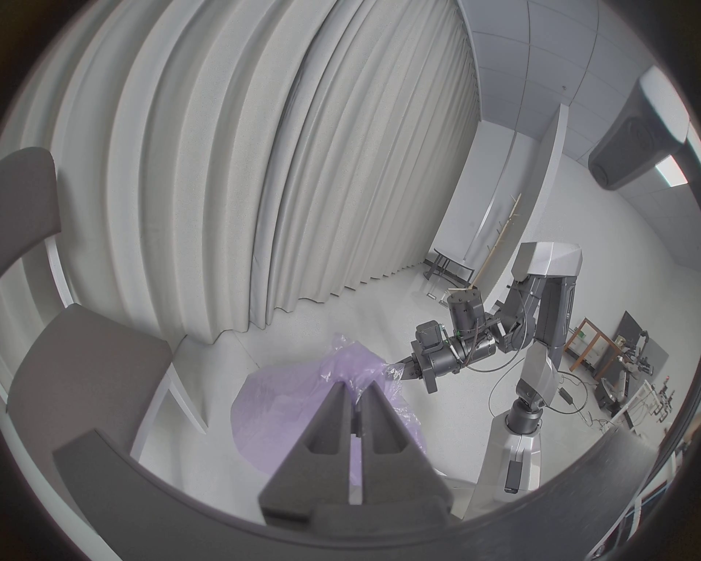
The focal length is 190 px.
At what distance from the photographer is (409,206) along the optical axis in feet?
5.461

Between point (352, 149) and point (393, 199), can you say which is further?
point (393, 199)

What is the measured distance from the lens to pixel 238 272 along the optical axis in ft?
2.289

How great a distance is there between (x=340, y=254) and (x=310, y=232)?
0.278 metres

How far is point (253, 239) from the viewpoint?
671mm

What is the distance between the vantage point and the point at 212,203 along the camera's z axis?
1.626ft

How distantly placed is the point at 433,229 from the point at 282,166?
2.899 m

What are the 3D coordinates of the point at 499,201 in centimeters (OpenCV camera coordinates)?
(253.6, -137.2, 256.8)

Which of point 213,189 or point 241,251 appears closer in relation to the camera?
point 213,189

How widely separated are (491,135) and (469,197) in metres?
1.277

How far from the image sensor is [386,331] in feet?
4.193

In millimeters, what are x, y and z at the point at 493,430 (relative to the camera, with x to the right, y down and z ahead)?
(370, 386, 335)

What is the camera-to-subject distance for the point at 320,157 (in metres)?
0.727

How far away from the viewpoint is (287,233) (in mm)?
813

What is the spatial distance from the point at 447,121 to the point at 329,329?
2.201 m

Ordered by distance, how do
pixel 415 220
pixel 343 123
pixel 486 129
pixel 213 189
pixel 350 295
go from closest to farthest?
pixel 213 189 < pixel 343 123 < pixel 350 295 < pixel 415 220 < pixel 486 129

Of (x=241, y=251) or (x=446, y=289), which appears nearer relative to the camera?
(x=241, y=251)

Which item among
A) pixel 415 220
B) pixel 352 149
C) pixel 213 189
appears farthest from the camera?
pixel 415 220

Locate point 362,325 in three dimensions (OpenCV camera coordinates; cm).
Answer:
(7.5, 29.3, 125.7)

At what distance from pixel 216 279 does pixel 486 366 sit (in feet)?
5.901

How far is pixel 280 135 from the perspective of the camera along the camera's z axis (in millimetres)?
527

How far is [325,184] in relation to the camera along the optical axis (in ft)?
2.712

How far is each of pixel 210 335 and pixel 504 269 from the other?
271.6 cm
